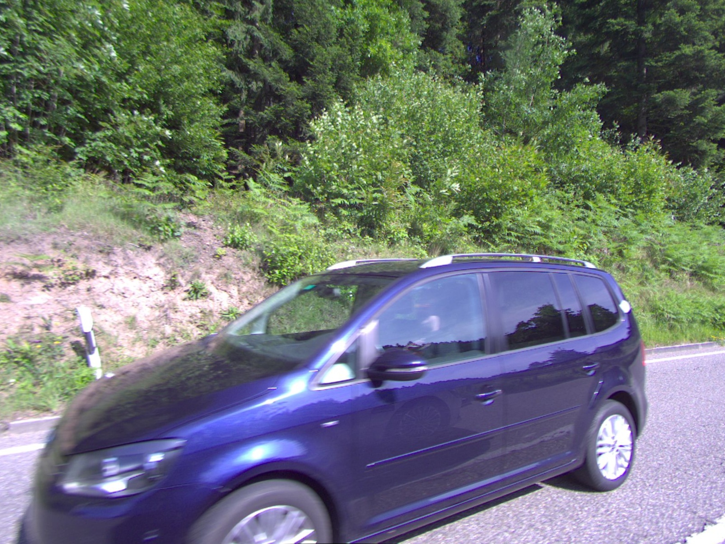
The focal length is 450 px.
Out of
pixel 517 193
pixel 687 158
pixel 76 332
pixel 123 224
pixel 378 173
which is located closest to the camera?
pixel 76 332

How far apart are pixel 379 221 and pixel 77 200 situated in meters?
5.44

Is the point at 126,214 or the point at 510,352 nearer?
the point at 510,352

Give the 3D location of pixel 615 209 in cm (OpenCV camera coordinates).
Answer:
(754, -178, 1368)

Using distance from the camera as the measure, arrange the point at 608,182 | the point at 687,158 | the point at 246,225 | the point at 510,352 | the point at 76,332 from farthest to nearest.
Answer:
the point at 687,158
the point at 608,182
the point at 246,225
the point at 76,332
the point at 510,352

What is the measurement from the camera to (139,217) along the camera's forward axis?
6868 millimetres

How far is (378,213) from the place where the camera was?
9.09 metres

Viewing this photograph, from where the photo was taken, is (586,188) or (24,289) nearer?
(24,289)

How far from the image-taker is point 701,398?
5.90 m

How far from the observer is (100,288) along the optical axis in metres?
5.87

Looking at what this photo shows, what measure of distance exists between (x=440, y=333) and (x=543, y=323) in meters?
1.18

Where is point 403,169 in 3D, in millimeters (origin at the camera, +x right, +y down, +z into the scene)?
(937, -2223, 10189)

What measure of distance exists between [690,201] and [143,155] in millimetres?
21855

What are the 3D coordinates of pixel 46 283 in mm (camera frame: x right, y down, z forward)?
(-4040, 140, 5539)

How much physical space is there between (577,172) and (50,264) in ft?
61.4

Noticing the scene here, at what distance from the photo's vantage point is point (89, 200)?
669cm

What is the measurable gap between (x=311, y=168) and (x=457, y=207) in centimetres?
418

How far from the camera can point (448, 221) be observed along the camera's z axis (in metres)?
11.0

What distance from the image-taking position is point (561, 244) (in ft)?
36.1

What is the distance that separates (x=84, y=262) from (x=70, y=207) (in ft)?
4.38

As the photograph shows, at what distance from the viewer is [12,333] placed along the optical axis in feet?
16.1

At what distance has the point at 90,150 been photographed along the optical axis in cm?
863

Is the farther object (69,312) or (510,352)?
(69,312)
